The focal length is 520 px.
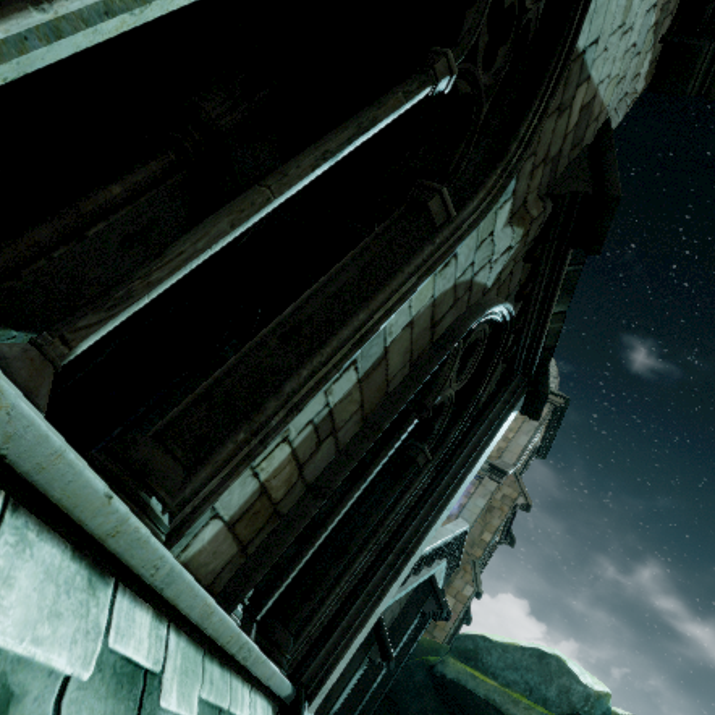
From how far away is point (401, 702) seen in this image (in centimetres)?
1484

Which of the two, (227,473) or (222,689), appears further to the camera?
(222,689)

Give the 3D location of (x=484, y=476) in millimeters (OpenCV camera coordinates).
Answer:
(5747, 5501, 23266)

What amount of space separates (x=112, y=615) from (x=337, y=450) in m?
2.06

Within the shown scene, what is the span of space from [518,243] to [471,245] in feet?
3.40

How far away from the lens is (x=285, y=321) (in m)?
2.91

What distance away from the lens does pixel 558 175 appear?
18.1 feet

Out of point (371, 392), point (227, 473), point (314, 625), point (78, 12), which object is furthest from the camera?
point (314, 625)

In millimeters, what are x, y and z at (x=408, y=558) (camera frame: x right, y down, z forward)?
(608, 2432, 6026)

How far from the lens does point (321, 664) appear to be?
5245 millimetres

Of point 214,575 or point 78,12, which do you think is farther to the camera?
point 214,575

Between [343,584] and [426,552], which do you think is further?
[426,552]

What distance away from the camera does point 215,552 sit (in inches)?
118

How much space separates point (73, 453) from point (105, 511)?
1.03ft

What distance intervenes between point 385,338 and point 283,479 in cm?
122

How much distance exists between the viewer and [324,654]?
530 cm

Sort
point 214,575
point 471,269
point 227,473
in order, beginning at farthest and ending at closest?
point 471,269
point 214,575
point 227,473

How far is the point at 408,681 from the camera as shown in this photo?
49.6ft

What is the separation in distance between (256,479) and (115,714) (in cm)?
134

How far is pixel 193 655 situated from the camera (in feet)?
9.40

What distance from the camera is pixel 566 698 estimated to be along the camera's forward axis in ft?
39.8

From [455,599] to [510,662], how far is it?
7.23m

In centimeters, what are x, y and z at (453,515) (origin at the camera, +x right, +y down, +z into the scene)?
(421, 700, 2228)
